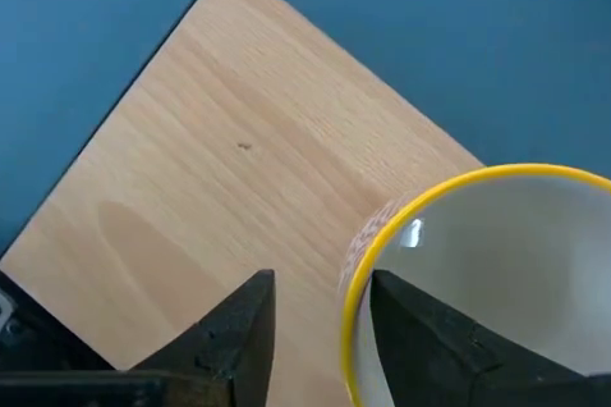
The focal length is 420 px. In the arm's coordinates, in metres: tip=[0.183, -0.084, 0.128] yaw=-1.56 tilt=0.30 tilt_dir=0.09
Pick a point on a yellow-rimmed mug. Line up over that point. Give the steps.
Yellow-rimmed mug: pixel (511, 301)
Going straight down, the gripper lands at: (312, 243)
Gap right in the image ≈ 0.067 m
Gap up in the image ≈ -0.013 m
Image right, in the arm's axes = (cos(yaw), sin(yaw)) = (cos(-1.56), sin(-1.56)) = (0.011, -1.000)
Image up, in the arm's axes = (-sin(yaw), cos(yaw)) = (1.000, 0.011)
Move = gap right × image right + gap up × image up = 0.067 × (0.011, -1.000) + (-0.013) × (1.000, 0.011) = (-0.012, -0.067) m
Target = tip + move = (0.183, -0.084) + (-0.012, -0.067) = (0.171, -0.151) m
Length of the move = √((-0.012)² + (-0.067)²) = 0.068 m
Lined up to begin with (within 0.02 m)? 0.068 ≥ 0.02, so no
